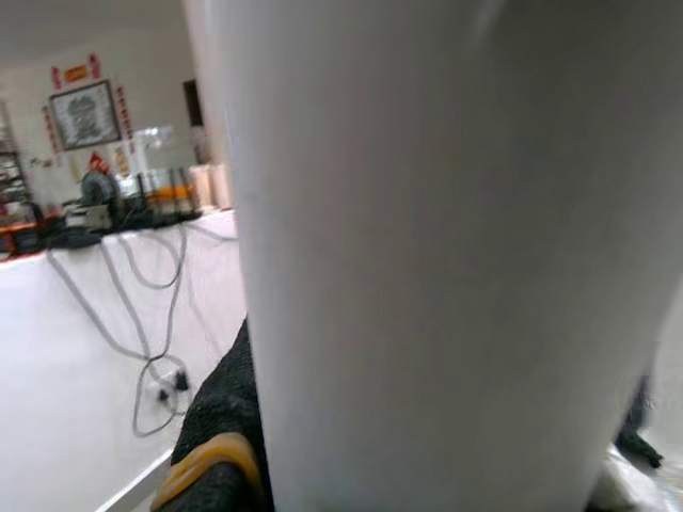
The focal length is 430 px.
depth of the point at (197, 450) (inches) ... 2.4
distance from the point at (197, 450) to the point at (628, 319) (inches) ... 2.4
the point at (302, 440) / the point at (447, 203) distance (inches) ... 1.5
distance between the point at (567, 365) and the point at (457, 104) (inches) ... 1.3
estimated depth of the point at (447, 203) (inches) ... 1.7
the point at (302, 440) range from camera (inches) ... 2.4
